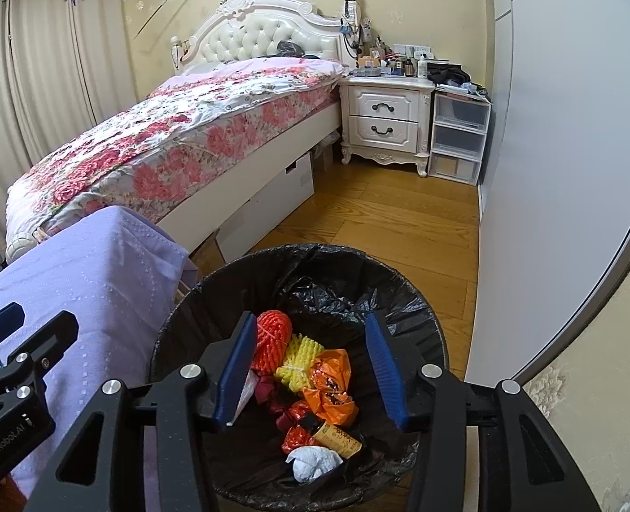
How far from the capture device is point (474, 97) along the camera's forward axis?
107.5cm

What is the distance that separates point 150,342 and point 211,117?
73.7cm

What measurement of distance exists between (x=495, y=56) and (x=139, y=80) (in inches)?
130.57

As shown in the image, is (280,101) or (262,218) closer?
(280,101)

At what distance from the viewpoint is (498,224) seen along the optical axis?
0.779 metres

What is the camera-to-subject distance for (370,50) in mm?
1380

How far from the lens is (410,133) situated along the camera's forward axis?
4.471 feet

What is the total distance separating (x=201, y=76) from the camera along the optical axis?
64.10 inches

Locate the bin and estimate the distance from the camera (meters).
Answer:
(204, 292), 0.289 meters

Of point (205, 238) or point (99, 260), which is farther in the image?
point (205, 238)

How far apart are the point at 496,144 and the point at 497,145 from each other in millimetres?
28

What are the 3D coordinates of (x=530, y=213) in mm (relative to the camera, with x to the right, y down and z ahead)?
(482, -91, 476)

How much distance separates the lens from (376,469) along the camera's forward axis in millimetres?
144

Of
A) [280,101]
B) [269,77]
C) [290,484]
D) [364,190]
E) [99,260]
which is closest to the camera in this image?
[290,484]

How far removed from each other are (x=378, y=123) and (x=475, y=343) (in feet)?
4.049

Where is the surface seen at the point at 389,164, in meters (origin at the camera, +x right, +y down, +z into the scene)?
(0.446, -0.549, 1.553)

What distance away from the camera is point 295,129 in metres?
1.153

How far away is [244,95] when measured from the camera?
33.55 inches
